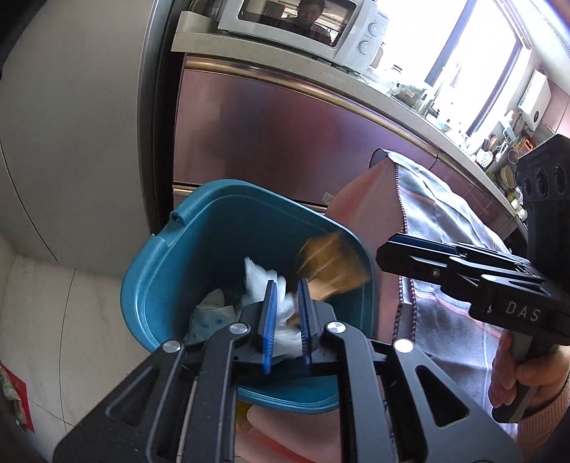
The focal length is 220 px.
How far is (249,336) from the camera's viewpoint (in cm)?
7.7

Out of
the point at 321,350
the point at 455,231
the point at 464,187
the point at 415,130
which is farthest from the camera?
the point at 464,187

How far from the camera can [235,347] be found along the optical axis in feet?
0.231

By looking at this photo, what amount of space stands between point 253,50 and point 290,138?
0.220 metres

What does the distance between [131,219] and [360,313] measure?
0.539 m

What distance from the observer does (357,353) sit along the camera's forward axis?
0.209 feet

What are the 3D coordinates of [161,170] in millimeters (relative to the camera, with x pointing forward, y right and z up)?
(494, -331, 157)

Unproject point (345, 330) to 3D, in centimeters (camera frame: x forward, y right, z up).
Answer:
(7.7, 2.3, -3.9)

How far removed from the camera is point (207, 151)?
463 mm

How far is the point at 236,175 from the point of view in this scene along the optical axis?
53.2 cm

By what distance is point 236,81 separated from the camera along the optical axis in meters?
0.342

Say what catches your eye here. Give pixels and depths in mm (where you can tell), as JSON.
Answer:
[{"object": "teal trash bin", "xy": [171, 270], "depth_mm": 181}, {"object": "microwave", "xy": [303, 28]}, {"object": "brown wrapper", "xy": [331, 263]}]

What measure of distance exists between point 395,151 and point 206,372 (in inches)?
24.49

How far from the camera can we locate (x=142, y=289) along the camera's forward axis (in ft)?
0.434

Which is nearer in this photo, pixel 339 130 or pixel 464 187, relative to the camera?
pixel 339 130

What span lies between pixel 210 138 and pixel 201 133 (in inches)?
0.93

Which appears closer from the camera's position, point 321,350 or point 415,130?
point 321,350

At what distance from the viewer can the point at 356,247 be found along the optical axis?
0.235 metres
